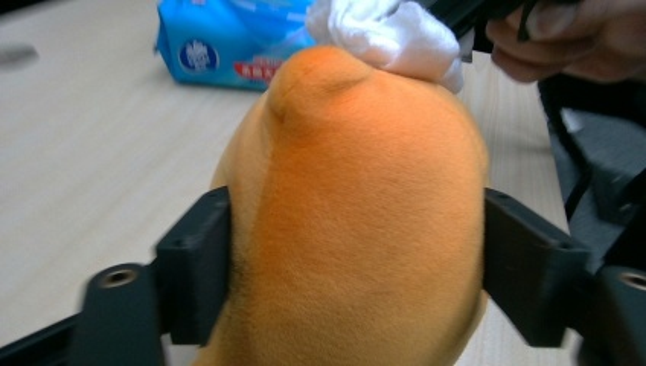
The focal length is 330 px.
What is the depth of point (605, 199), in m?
1.088
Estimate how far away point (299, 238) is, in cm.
7.1
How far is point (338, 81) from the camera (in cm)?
7.3
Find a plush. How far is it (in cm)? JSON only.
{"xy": [351, 170], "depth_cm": 7.1}
